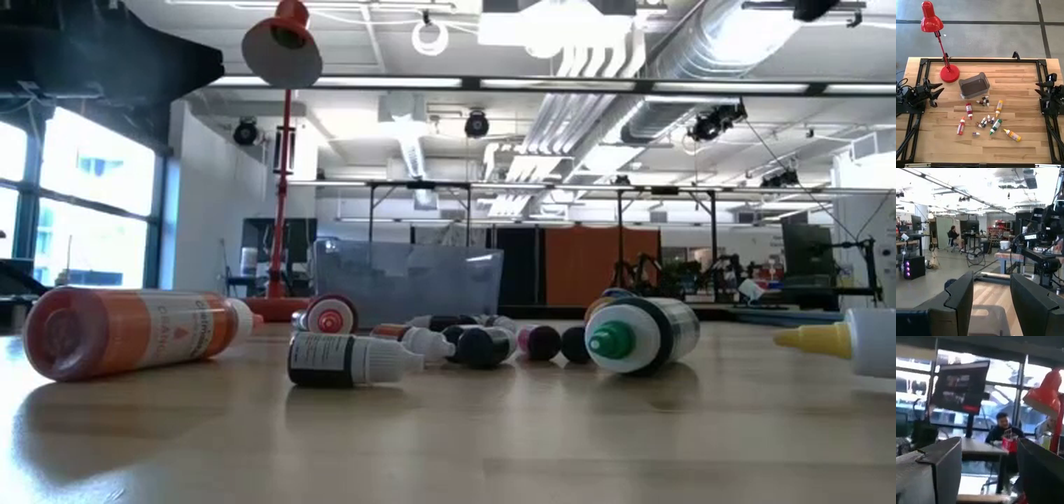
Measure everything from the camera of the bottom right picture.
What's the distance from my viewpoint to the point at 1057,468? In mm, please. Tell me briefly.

The distance between the lens and the point at 1057,468 is 74 mm.

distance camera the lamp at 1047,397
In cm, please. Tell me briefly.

The range from the camera to the lamp at 1047,397 is 66.8 cm.

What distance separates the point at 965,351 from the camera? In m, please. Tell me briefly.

In this image, the depth of the point at 965,351 is roughly 3.538 m.

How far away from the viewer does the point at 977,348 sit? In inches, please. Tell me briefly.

The estimated depth of the point at 977,348 from the camera is 141.5 in.

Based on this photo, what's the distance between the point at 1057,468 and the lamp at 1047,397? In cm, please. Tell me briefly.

Straight-line distance, the point at 1057,468 to the lamp at 1047,397: 62.4 cm.

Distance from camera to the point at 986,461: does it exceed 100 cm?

Yes.

